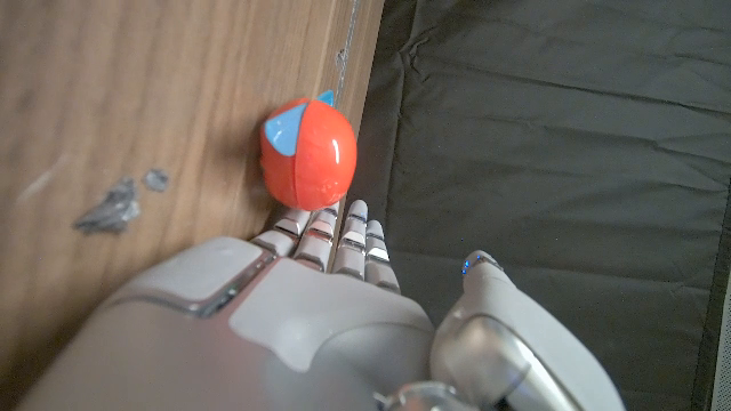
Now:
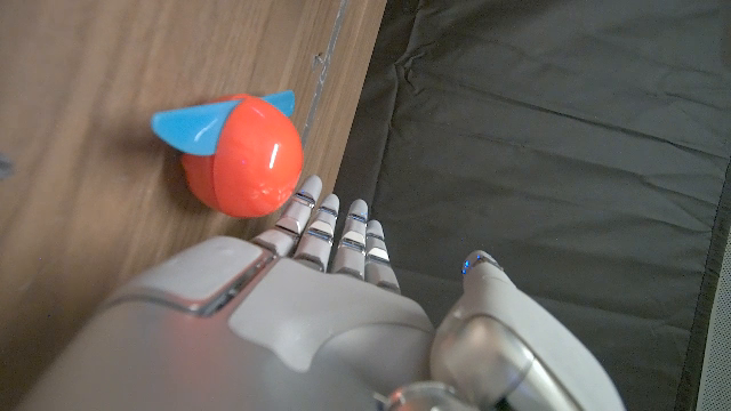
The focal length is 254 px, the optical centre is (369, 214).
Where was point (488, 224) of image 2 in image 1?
[502, 203]
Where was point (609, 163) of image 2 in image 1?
[620, 132]
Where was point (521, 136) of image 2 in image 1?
[530, 113]
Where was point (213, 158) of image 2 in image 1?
[294, 157]
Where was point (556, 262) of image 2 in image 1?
[572, 234]
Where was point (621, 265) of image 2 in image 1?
[637, 232]
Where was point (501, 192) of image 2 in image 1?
[514, 170]
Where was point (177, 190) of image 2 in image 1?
[253, 191]
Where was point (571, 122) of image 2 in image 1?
[580, 94]
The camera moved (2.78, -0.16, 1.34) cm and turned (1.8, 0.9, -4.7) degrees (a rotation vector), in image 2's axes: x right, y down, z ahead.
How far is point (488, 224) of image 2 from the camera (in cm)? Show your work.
Same point in image 1: (502, 203)
Lens distortion: small
With the camera's turn undone = (502, 203) rotated by (-1.8, -0.9, 4.7) degrees = (497, 222)
Shift in x = 497 - 488 = 9 px, too small to triangulate
Depth by eye ≈ 55.3 cm
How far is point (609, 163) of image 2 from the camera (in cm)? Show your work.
Same point in image 1: (620, 132)
Lens distortion: small
With the camera's turn undone = (620, 132) rotated by (-1.8, -0.9, 4.7) degrees = (616, 162)
Shift in x = 616 - 609 = 7 px, too small to triangulate
Depth by eye ≈ 56.0 cm
